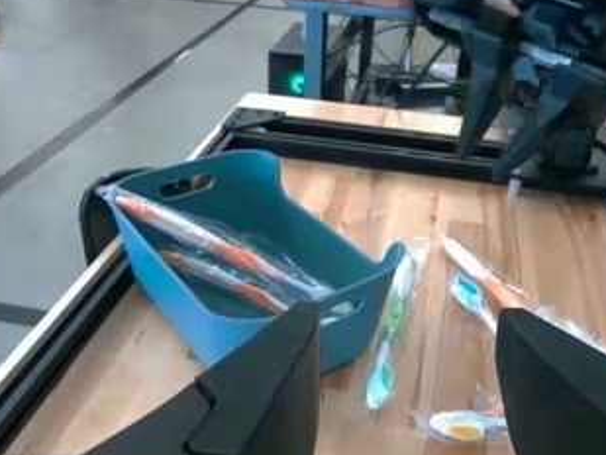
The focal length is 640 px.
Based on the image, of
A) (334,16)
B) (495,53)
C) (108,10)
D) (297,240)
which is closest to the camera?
(495,53)

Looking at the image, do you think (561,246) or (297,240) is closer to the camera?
(297,240)

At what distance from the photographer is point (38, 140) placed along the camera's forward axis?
112.50 inches

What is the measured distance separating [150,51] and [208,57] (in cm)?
37.2

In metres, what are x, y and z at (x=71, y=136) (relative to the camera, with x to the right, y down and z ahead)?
(-1.017, -0.403, 2.903)

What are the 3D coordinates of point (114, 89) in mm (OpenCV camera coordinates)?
(-978, -724, 3421)

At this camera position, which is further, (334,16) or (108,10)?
(108,10)

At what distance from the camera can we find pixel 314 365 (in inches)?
3.67

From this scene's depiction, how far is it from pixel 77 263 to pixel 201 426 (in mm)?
2107

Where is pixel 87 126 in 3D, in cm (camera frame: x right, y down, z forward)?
(-97.8, -46.1, 299.1)

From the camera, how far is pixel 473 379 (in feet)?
1.39

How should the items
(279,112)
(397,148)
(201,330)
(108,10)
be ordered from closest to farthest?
(201,330)
(397,148)
(279,112)
(108,10)

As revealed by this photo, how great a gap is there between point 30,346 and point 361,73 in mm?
2603

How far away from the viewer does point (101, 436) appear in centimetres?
38.5

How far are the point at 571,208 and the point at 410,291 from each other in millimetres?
236

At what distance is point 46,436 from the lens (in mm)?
383

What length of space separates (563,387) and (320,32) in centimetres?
177.0

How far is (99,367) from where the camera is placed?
0.43 metres

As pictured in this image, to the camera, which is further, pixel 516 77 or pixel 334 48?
pixel 334 48

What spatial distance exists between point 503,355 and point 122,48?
4.22 m

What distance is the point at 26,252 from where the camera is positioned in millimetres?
2112

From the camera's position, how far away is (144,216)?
18.13 inches

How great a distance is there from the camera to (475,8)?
1.263ft
